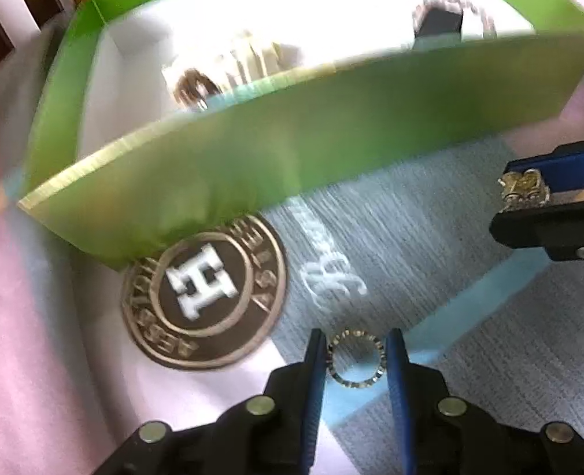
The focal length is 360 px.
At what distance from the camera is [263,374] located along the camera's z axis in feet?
0.45

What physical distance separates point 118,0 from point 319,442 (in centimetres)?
31.7

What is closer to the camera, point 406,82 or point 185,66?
point 406,82

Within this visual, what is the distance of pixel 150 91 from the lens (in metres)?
0.23

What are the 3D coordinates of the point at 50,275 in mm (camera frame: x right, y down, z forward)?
(-109, 15, 131)

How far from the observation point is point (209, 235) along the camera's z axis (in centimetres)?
16.9

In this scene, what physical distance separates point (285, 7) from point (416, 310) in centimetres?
24.9

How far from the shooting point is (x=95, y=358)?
14.6 centimetres

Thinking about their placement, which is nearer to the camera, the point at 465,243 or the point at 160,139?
the point at 160,139

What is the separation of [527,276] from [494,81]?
0.296ft

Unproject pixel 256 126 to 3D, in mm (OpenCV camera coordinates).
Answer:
(-13, -39, 120)

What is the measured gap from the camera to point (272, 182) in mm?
153

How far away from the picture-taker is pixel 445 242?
0.15 m

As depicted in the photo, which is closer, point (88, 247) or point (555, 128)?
point (88, 247)

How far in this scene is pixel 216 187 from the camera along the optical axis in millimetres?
143

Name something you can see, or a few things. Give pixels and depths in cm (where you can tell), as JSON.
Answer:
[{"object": "ring", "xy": [355, 366]}, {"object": "bedsheet", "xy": [37, 374]}, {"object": "green box", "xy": [297, 154], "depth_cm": 14.1}]

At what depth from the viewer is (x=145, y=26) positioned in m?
0.24

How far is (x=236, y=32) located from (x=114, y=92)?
9.9cm
